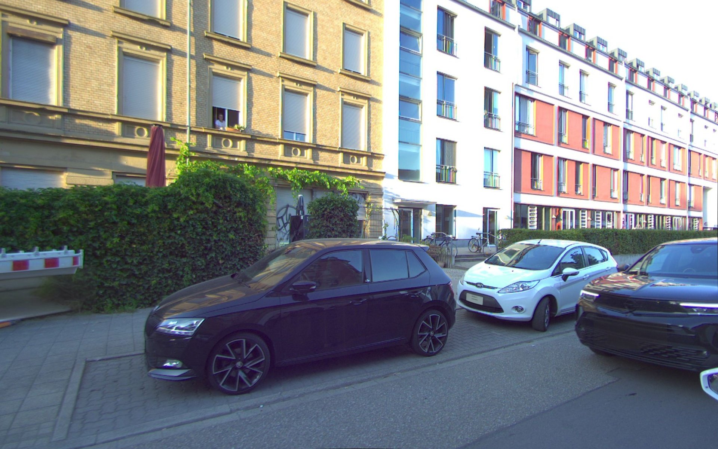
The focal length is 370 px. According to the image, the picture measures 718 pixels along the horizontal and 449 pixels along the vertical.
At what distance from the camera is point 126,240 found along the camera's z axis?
698 cm

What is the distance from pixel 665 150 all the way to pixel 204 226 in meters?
45.7

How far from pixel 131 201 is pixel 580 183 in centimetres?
3073

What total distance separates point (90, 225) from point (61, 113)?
7892 millimetres

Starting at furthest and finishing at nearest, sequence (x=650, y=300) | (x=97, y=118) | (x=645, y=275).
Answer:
(x=97, y=118), (x=645, y=275), (x=650, y=300)

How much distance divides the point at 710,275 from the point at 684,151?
160 ft

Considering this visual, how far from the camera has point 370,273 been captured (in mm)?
4408

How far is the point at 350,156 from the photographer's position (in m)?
17.6

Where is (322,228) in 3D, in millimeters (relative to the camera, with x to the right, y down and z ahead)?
(-969, 25, 9101)

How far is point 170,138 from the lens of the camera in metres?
13.4

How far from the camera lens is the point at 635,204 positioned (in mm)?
33690

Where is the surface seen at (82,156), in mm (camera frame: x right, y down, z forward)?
(-9171, -2240, 12072)

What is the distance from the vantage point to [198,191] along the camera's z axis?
7.32 m

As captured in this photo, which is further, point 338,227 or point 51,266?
point 338,227

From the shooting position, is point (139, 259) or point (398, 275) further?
point (139, 259)

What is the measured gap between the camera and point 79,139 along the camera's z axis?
11875mm

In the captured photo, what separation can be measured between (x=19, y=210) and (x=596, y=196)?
34.4m

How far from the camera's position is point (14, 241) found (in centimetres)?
596

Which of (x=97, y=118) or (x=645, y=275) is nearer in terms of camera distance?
(x=645, y=275)

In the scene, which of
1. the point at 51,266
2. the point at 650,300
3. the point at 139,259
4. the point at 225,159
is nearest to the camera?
the point at 650,300

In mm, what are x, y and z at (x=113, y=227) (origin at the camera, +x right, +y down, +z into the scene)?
(-4541, 3, 6750)

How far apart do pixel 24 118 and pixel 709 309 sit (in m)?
16.4

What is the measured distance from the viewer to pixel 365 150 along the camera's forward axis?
702 inches
